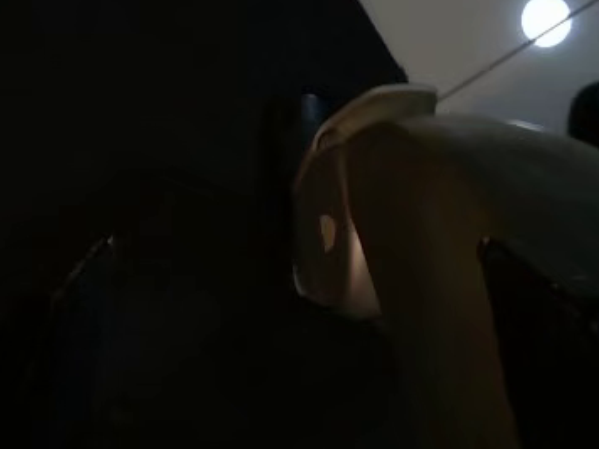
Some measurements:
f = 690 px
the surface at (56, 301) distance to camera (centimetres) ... 9.0
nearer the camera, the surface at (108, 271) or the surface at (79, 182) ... surface at (108, 271)
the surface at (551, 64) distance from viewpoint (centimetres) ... 64.2
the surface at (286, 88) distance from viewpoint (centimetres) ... 61.5
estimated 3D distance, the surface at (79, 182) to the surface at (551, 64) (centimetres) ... 44.8
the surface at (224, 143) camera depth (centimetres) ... 61.7
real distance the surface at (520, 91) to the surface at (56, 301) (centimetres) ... 61.7
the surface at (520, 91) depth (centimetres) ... 64.4
